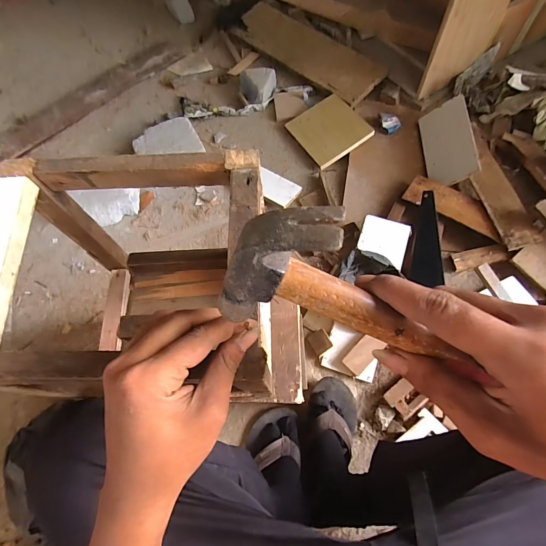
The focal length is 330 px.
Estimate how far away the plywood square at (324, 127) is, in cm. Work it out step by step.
Endpoints: (303, 149), (355, 112)
Actual size ~ 20.6 cm
Size in pixels = sqrt((355 - 303)**2 + (149 - 112)**2) = 64 px
Depth = focal length * actual size / size in pixels = 330 * 20.6 / 64 = 106.2 cm
